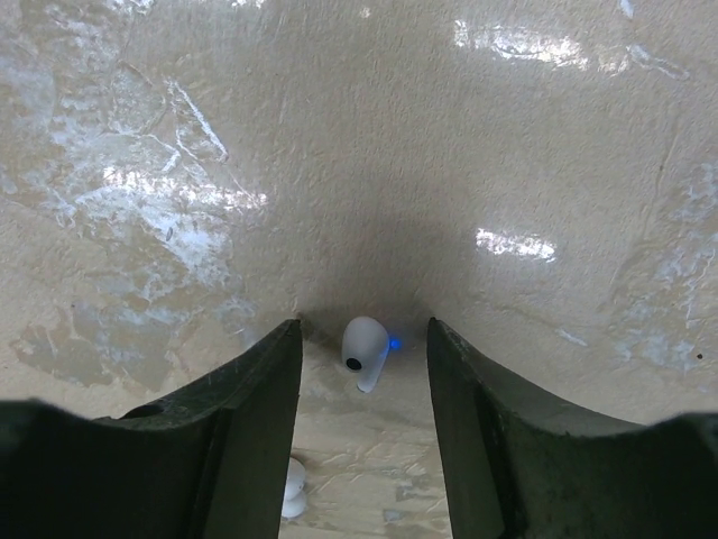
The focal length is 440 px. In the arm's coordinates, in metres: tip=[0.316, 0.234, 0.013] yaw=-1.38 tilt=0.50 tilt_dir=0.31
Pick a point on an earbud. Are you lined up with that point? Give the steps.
Earbud: pixel (365, 343)
Going straight down, the gripper lands at: (363, 329)
Offset right in the image ≈ 0.001 m
Offset up in the image ≈ -0.004 m
Image right, in the arm's axes = (cos(yaw), sin(yaw)) = (cos(-1.38), sin(-1.38)) = (0.190, -0.982)
Image up, in the arm's axes = (-sin(yaw), cos(yaw)) = (0.982, 0.190)
Move = offset right × image right + offset up × image up = 0.001 × (0.190, -0.982) + (-0.004) × (0.982, 0.190) = (-0.004, -0.002) m
New position = tip + move = (0.316, 0.234) + (-0.004, -0.002) = (0.312, 0.232) m
Distance to move = √((-0.004)² + (-0.002)²) = 0.004 m
Lined up (within 0.02 m)? 0.004 < 0.02, so yes
